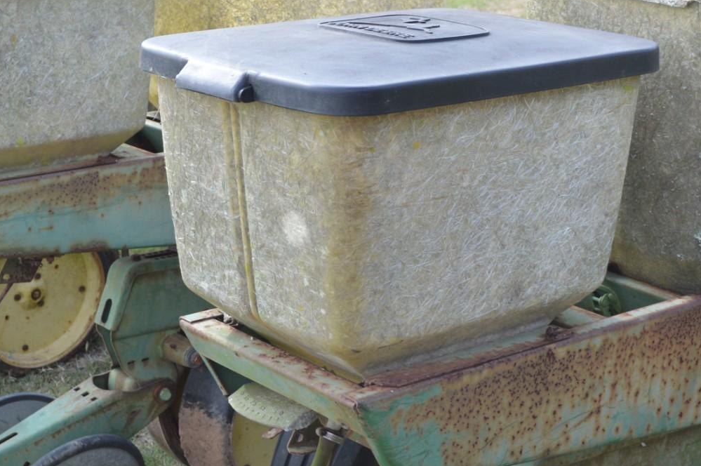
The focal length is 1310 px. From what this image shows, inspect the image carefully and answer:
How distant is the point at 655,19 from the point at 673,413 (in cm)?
69

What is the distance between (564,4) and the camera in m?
2.48

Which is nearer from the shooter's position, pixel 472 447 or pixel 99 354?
pixel 472 447

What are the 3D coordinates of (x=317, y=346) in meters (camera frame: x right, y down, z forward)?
(-0.05, 0.17, 2.00)

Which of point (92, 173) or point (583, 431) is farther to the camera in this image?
point (92, 173)

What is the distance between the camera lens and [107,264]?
437 cm

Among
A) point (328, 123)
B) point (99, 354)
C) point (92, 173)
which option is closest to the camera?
point (328, 123)

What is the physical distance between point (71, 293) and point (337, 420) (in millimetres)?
2506

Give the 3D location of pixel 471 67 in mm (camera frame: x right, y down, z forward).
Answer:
(174, -238, 1914)

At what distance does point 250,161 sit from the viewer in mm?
1981

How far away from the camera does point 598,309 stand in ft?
8.42

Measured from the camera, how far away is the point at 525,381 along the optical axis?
2.12m

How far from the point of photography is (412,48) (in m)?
2.02

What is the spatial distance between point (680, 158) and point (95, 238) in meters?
1.55

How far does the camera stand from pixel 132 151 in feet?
11.1

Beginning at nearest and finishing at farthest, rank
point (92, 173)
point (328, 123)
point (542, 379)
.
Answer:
point (328, 123) < point (542, 379) < point (92, 173)

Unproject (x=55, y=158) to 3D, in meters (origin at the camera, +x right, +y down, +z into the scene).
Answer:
(-0.72, -0.18, 3.17)

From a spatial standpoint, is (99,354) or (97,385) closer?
(97,385)

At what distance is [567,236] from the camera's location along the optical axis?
2101 mm

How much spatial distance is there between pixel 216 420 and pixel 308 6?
3.52 feet

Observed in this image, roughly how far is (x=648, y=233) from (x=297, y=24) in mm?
744

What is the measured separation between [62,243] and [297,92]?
1.55m

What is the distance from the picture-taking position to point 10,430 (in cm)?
323
